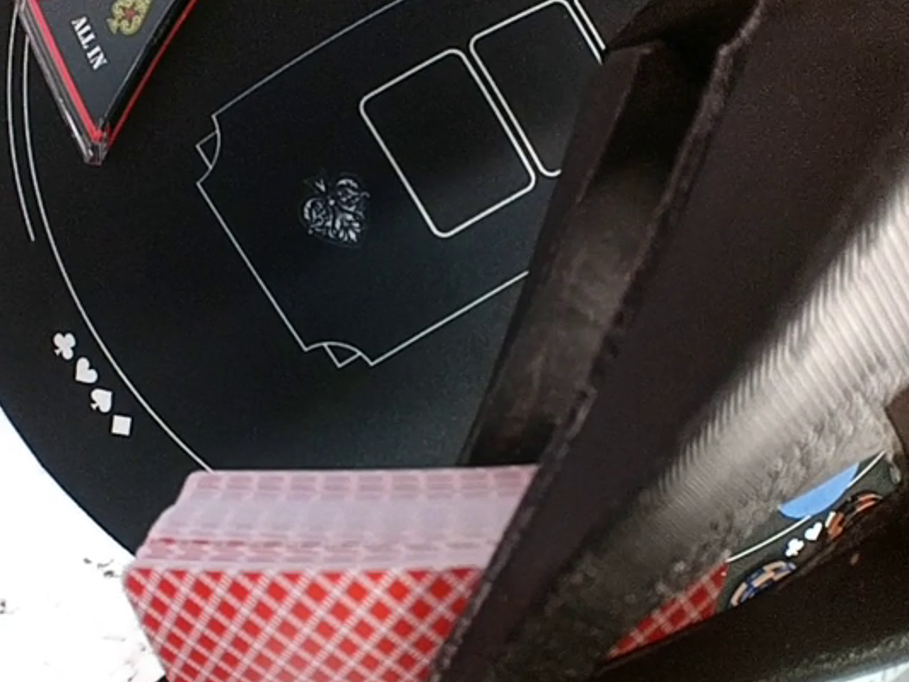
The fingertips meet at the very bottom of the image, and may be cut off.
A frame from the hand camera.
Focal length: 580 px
jaw alignment to the black triangular marker	96 mm left and 127 mm up
gripper approach offset of the black triangular marker	95 mm
